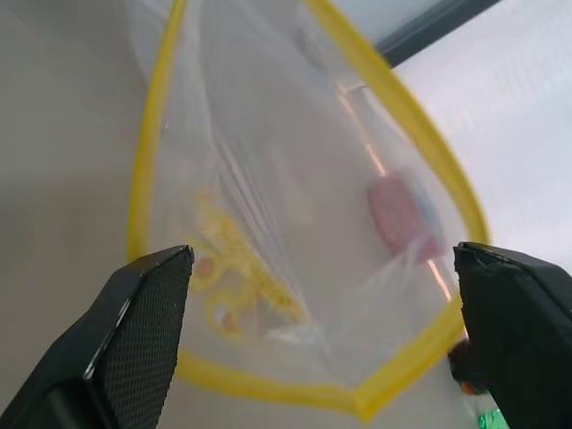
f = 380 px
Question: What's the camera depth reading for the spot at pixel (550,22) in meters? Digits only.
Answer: 0.651

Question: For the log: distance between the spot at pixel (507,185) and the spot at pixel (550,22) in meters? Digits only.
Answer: 0.290

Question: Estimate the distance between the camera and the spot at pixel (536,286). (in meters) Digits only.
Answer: 0.068

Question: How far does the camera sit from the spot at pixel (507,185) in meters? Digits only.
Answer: 0.687

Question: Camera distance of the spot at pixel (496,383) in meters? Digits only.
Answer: 0.077

